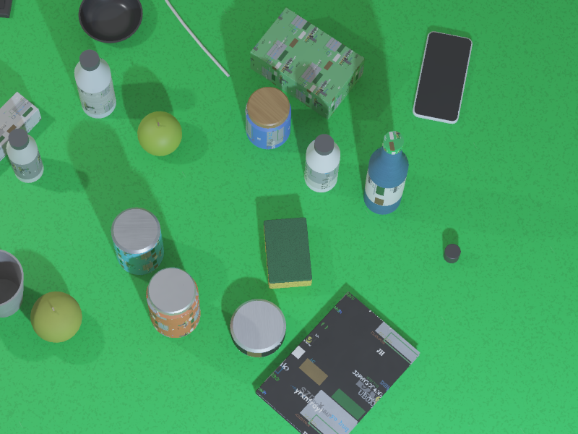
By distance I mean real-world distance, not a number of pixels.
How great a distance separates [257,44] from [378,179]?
0.327 m

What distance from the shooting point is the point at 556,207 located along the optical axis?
8.653 ft

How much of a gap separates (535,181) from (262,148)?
0.437m

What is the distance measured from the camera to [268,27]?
8.976ft

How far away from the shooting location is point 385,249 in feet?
8.554

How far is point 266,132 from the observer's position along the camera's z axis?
101.96 inches

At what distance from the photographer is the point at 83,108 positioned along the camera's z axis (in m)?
2.665

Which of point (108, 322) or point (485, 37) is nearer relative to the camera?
point (108, 322)

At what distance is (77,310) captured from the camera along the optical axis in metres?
2.509

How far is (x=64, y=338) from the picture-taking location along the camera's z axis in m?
2.505

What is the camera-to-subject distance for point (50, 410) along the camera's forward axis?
2509mm

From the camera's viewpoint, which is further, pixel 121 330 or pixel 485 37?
pixel 485 37

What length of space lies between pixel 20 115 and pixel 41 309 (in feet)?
1.092

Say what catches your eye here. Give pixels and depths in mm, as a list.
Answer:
- phone [442,77]: 2702 mm
- bowl [110,19]: 2731 mm

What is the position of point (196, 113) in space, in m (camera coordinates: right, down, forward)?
(-0.149, -0.167, 2.681)

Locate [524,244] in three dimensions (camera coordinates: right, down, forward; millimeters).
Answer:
(369, 43, 2615)

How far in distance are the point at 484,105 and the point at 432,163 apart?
0.135 meters
